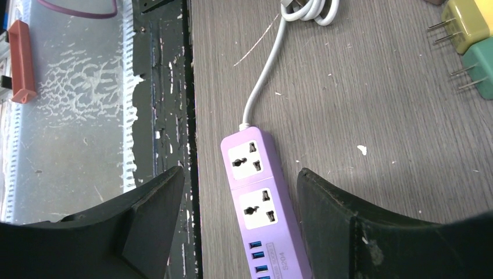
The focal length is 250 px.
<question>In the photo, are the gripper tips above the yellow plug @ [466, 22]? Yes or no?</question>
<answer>No.</answer>
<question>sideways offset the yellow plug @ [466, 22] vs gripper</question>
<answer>0.172 m to the right.</answer>
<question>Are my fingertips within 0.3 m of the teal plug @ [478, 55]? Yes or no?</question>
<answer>Yes.</answer>
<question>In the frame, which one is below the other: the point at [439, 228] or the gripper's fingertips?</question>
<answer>The point at [439, 228].</answer>
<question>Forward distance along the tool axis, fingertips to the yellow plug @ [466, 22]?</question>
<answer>Around 0.108 m.</answer>
